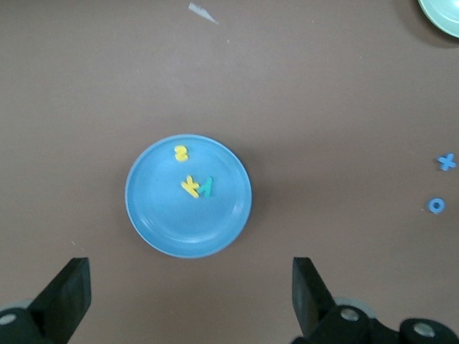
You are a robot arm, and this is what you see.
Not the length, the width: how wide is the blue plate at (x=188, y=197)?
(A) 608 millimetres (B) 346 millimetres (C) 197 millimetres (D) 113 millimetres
(C) 197 millimetres
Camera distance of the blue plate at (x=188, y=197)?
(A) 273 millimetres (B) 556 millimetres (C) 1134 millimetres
(B) 556 millimetres
